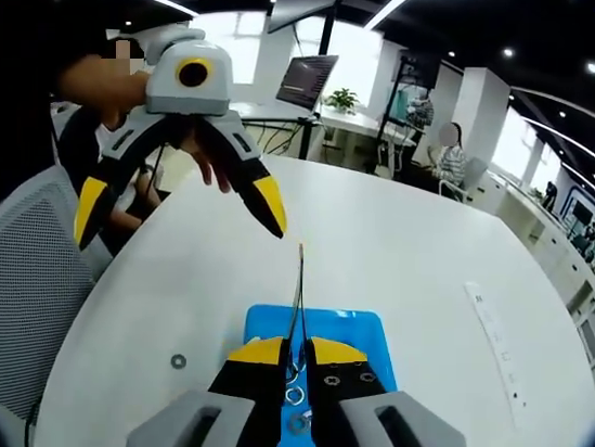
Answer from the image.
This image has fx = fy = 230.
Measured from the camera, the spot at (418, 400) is 16.2 cm away.
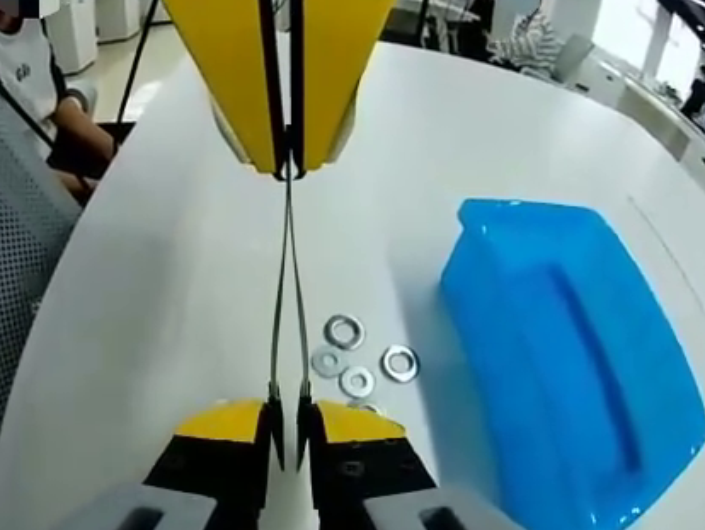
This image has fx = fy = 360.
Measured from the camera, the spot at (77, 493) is 9.0 cm away.
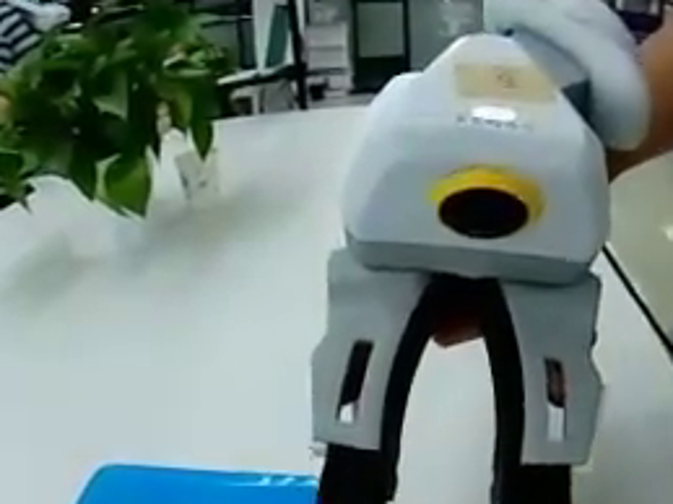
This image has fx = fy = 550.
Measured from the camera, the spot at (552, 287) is 16.7 cm away.
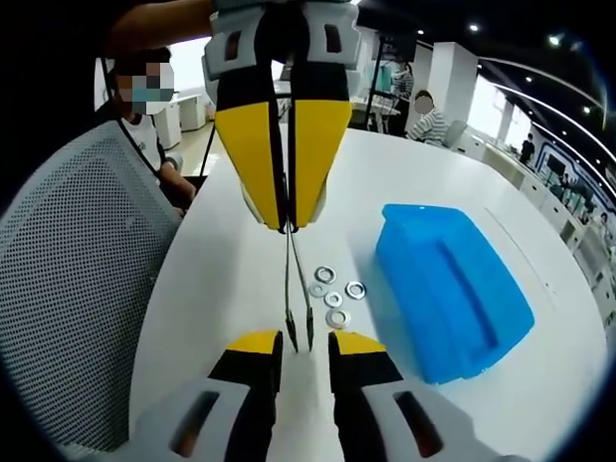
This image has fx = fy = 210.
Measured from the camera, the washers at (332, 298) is 17.0 cm away.
